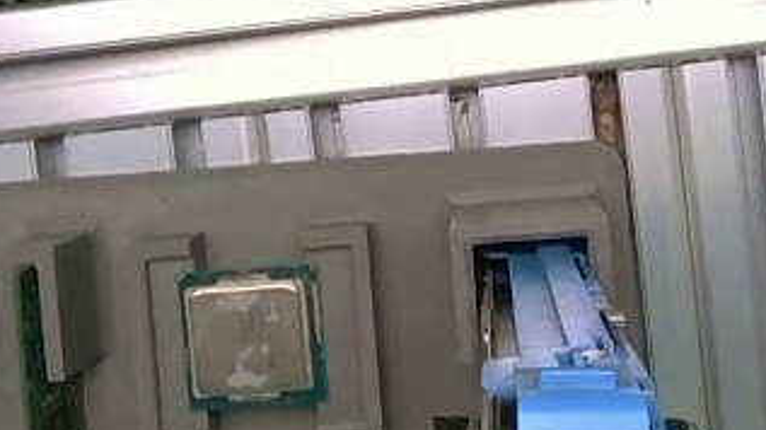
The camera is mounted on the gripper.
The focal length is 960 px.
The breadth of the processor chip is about 35 mm.
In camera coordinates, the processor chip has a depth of 251 mm.
